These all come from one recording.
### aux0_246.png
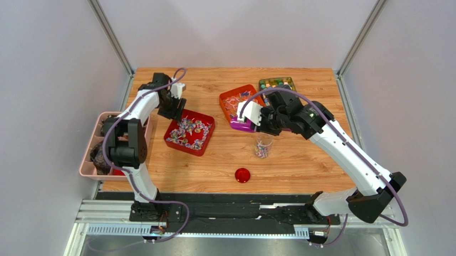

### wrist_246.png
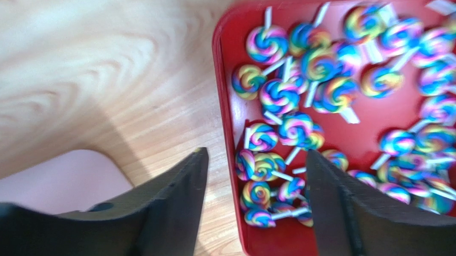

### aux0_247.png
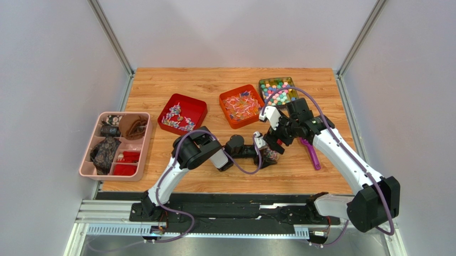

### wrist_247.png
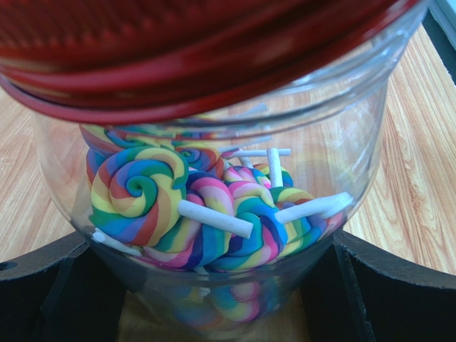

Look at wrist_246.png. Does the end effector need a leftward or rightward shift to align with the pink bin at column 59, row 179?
left
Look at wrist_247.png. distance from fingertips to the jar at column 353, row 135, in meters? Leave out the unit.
0.103
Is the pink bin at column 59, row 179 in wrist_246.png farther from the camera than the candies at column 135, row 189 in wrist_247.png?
Yep
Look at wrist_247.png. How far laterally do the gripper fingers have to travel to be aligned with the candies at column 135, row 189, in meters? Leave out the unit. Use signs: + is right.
-0.019
